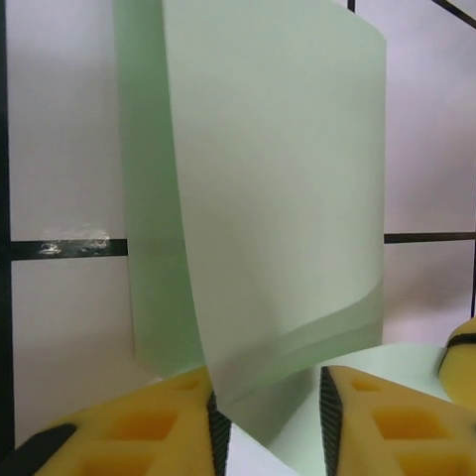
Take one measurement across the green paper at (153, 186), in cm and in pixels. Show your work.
Actual size: about 1.3 cm
Edge pixels: (125, 190), (177, 183)
Size in pixels = sqrt((177 - 125)^2 + (190 - 183)^2) = 52 px
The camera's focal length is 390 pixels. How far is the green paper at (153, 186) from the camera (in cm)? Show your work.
Depth = focal length * actual size / size in pixels = 390 * 1.3 / 52 = 9.8 cm
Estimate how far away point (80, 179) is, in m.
0.085
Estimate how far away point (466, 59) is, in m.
0.180
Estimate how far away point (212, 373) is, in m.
0.085
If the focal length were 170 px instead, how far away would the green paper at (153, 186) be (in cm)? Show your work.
Depth = focal length * actual size / size in pixels = 170 * 1.3 / 52 = 4.2 cm
